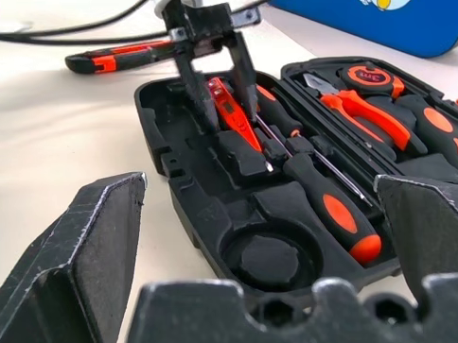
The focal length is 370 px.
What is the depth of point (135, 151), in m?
0.304
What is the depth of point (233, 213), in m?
0.239
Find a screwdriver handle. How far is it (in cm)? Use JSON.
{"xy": [343, 218], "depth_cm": 23.1}
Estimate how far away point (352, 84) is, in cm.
37.9
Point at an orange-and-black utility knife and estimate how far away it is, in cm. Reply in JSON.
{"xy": [131, 57], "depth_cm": 42.2}
